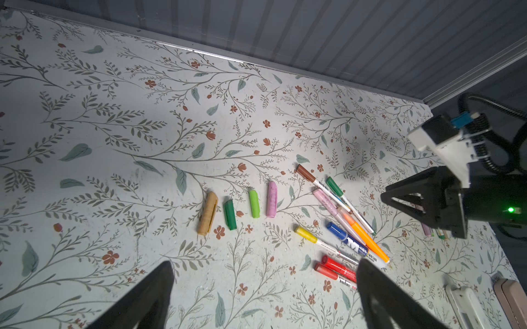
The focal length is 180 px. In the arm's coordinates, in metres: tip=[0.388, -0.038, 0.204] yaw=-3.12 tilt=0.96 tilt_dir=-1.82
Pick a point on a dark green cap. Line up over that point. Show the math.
Dark green cap: pixel (230, 214)
Going straight down, the gripper lands at: (212, 264)
Gap right in the image ≈ 0.018 m
Gap up in the image ≈ 0.063 m
Image right, in the arm's axes = (cos(yaw), sin(yaw)) = (cos(-3.12), sin(-3.12)) = (-1.000, -0.022)
Image up, in the arm's axes = (-sin(yaw), cos(yaw)) = (0.022, -1.000)
Move = gap right × image right + gap up × image up = 0.018 × (-1.000, -0.022) + 0.063 × (0.022, -1.000) = (-0.017, -0.063) m
Goal = tip + move = (0.388, -0.038) + (-0.017, -0.063) = (0.371, -0.101) m
Length of the move = √((-0.017)² + (-0.063)²) = 0.065 m
Lined up to begin with (within 0.02 m)? 0.065 ≥ 0.02, so no
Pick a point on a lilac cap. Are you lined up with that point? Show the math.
Lilac cap: pixel (272, 199)
Going straight down, the gripper lands at: (212, 264)
Gap right in the image ≈ 0.087 m
Gap up in the image ≈ 0.089 m
Image right, in the arm's axes = (cos(yaw), sin(yaw)) = (cos(-3.12), sin(-3.12)) = (-1.000, -0.022)
Image up, in the arm's axes = (-sin(yaw), cos(yaw)) = (0.022, -1.000)
Move = gap right × image right + gap up × image up = 0.087 × (-1.000, -0.022) + 0.089 × (0.022, -1.000) = (-0.085, -0.091) m
Goal = tip + move = (0.388, -0.038) + (-0.085, -0.091) = (0.303, -0.129) m
Length of the move = √((-0.085)² + (-0.091)²) = 0.125 m
Lined up (within 0.02 m)? 0.125 ≥ 0.02, so no
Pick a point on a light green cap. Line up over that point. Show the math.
Light green cap: pixel (254, 204)
Going straight down, the gripper lands at: (212, 264)
Gap right in the image ≈ 0.057 m
Gap up in the image ≈ 0.081 m
Image right, in the arm's axes = (cos(yaw), sin(yaw)) = (cos(-3.12), sin(-3.12)) = (-1.000, -0.022)
Image up, in the arm's axes = (-sin(yaw), cos(yaw)) = (0.022, -1.000)
Move = gap right × image right + gap up × image up = 0.057 × (-1.000, -0.022) + 0.081 × (0.022, -1.000) = (-0.055, -0.082) m
Goal = tip + move = (0.388, -0.038) + (-0.055, -0.082) = (0.333, -0.120) m
Length of the move = √((-0.055)² + (-0.082)²) = 0.099 m
Lined up to begin with (within 0.02 m)? 0.099 ≥ 0.02, so no
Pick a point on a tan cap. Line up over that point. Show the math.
Tan cap: pixel (208, 212)
Going straight down, the gripper lands at: (212, 264)
Gap right in the image ≈ -0.014 m
Gap up in the image ≈ 0.062 m
Image right, in the arm's axes = (cos(yaw), sin(yaw)) = (cos(-3.12), sin(-3.12)) = (-1.000, -0.022)
Image up, in the arm's axes = (-sin(yaw), cos(yaw)) = (0.022, -1.000)
Move = gap right × image right + gap up × image up = -0.014 × (-1.000, -0.022) + 0.062 × (0.022, -1.000) = (0.015, -0.062) m
Goal = tip + move = (0.388, -0.038) + (0.015, -0.062) = (0.403, -0.100) m
Length of the move = √(0.015² + (-0.062)²) = 0.064 m
Lined up to begin with (within 0.02 m)? 0.064 ≥ 0.02, so no
